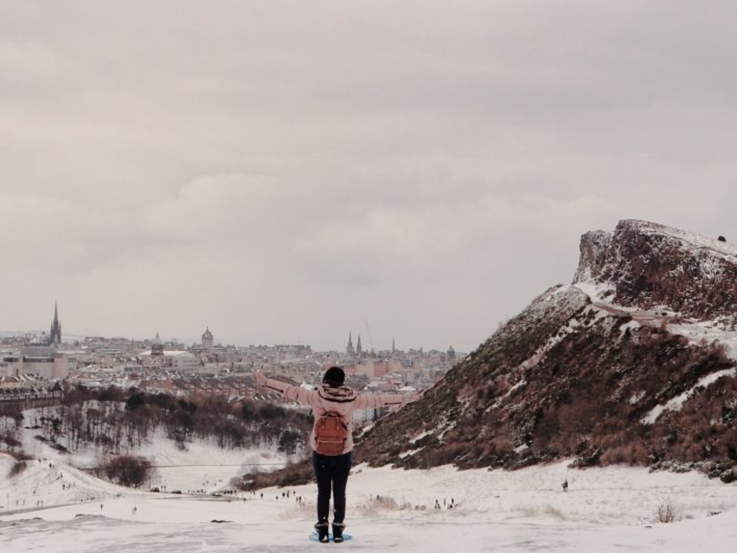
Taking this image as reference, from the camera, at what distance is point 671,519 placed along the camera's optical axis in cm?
1157

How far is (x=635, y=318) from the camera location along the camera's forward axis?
34241 millimetres

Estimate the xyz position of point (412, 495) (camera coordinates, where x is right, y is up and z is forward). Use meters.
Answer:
(1.09, -5.49, 22.46)

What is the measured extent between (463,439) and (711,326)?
902 cm

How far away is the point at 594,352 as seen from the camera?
3335cm

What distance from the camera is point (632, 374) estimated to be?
28723 mm

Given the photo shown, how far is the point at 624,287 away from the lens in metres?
40.5

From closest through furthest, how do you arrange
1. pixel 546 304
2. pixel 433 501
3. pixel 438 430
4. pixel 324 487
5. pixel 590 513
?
1. pixel 324 487
2. pixel 590 513
3. pixel 433 501
4. pixel 438 430
5. pixel 546 304

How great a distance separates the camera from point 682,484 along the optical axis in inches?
688

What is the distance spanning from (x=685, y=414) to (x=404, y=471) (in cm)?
1017

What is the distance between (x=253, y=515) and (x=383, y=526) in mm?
9088

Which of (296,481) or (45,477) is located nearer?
(296,481)

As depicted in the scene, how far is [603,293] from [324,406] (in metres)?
34.9

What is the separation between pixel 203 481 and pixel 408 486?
55.0 metres

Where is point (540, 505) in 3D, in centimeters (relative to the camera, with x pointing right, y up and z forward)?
(286, -384, 1521)

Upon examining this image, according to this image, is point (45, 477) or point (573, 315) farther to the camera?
point (45, 477)

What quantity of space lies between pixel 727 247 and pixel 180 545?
100ft

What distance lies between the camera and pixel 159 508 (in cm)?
2820

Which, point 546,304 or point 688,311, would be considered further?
point 546,304

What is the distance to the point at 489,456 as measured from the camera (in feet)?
88.7

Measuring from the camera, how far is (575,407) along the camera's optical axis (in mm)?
28423

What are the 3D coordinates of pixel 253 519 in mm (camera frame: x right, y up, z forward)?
(-2233, -4740, 17130)

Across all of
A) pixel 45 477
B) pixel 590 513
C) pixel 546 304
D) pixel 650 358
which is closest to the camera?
pixel 590 513
